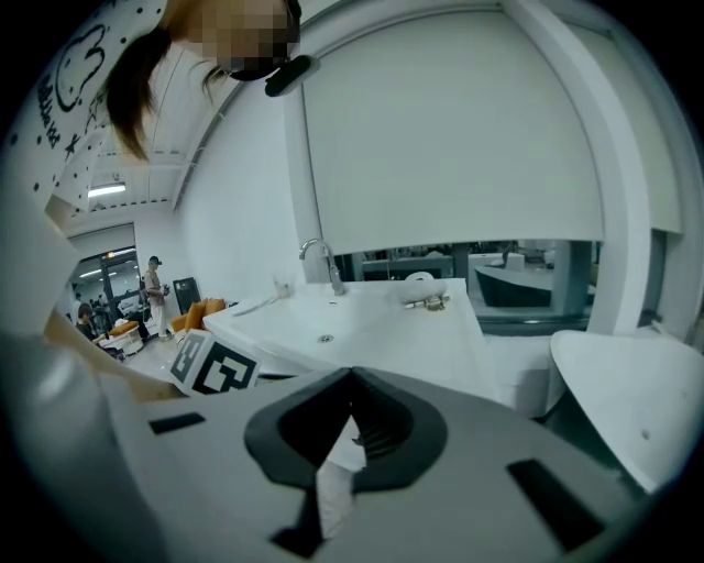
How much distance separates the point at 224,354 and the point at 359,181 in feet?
2.94

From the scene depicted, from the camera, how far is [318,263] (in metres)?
0.99

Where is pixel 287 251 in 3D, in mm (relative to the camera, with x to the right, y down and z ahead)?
(-389, -181, 914)

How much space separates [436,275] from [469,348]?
1.11 meters

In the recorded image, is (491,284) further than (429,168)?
Yes

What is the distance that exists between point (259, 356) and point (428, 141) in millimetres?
1030

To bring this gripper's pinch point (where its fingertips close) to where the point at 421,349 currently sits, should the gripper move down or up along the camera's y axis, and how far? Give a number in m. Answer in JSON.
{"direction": "down", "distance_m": 0.074}

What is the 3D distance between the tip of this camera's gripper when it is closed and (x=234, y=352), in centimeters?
19.9

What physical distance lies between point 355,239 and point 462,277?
58.4 centimetres

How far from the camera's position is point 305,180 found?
0.88 metres

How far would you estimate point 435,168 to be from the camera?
613mm

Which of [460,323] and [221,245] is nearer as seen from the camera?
[460,323]

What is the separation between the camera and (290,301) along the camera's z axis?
2.636 ft

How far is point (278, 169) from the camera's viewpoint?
79.7 centimetres

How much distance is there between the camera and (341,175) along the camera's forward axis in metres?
0.82

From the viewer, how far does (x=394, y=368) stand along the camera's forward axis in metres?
0.25

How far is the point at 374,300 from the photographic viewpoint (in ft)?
2.05

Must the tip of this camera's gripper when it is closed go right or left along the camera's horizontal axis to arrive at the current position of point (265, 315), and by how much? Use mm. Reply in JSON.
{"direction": "left", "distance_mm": 387}

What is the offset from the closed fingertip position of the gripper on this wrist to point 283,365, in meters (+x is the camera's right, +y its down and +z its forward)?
(-0.140, 0.118, 0.198)

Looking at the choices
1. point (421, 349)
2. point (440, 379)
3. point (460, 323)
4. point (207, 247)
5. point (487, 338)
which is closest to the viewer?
point (440, 379)

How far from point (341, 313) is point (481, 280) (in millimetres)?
1302

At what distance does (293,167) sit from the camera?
79.8cm

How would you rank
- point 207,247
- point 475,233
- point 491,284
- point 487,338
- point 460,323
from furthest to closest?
point 207,247 > point 491,284 > point 487,338 > point 475,233 > point 460,323

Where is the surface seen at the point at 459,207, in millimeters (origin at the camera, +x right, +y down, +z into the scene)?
(456, -329, 616)

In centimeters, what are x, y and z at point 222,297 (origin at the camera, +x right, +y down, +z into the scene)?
(-156.0, 17.8, 165.4)

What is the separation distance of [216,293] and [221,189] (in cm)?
128.8

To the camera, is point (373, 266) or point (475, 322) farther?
point (373, 266)
